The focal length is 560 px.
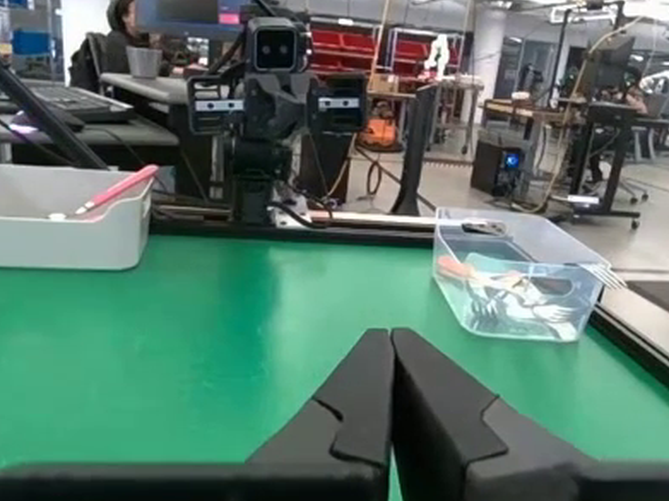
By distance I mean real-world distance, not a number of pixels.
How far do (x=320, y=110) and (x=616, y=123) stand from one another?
4.341m

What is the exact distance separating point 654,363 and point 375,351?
50.0 centimetres

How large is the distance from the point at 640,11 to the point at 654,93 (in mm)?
656

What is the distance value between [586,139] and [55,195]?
14.248 feet

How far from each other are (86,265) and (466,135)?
4.435 metres

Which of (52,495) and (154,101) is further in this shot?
(154,101)

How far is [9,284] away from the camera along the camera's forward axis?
51.3 cm

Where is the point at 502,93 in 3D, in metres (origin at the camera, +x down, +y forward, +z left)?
(-1.293, 4.595, -1.376)

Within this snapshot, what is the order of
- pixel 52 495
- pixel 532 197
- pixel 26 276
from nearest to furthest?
1. pixel 52 495
2. pixel 26 276
3. pixel 532 197

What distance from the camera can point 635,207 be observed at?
5068mm

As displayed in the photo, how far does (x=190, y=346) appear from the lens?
44.9cm

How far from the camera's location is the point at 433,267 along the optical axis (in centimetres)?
67.0

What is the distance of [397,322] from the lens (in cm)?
53.7

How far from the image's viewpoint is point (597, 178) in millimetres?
4475

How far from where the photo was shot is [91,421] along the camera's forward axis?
35.0 cm

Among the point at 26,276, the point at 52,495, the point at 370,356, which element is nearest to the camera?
the point at 52,495

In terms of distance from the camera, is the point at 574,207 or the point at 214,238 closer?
the point at 214,238

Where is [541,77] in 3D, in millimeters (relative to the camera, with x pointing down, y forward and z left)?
(-1376, 4454, -1648)

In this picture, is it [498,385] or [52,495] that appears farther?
[498,385]

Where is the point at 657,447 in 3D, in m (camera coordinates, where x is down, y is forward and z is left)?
(0.141, 0.395, -0.231)

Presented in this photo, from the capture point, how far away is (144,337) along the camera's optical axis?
45.2 centimetres

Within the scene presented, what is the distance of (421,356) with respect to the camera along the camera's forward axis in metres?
0.091

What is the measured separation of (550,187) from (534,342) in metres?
4.231
